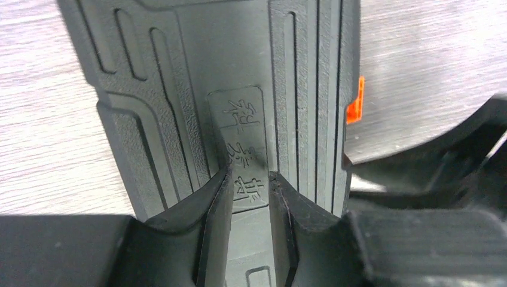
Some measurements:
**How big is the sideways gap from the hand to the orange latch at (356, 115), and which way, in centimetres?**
right 9.0

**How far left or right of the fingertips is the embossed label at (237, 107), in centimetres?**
left 0.5

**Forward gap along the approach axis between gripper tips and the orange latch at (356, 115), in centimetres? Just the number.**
7.5

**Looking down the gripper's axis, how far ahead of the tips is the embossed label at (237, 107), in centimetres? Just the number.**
1.6

